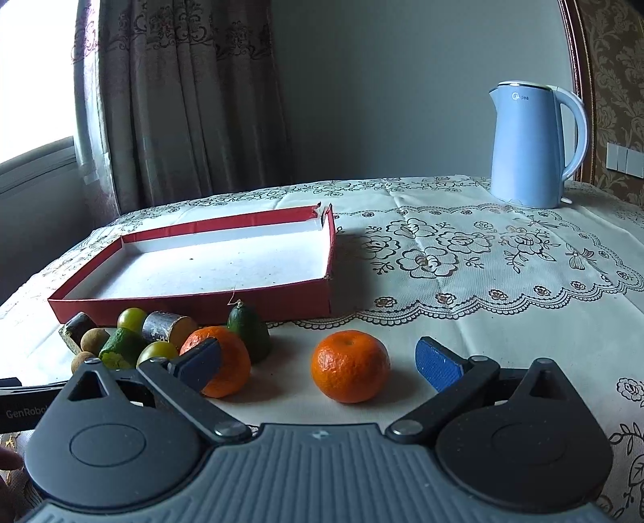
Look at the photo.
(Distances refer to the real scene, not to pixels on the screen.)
[request] Say how far pixel column 476, row 299 is from pixel column 276, row 60. Roughly is fine. Reply in plain English.
[reply] Going straight from pixel column 476, row 299 to pixel column 276, row 60 covers 54 in.
[request] depth of pixel column 486, row 43
Roughly is fine. Reply in plain English.
[reply] The distance between the lens and pixel column 486, row 43 is 29 in.
[request] Answer this for the image: pixel column 476, row 299 closer to the camera than pixel column 230, row 203? Return a boolean.
[reply] true
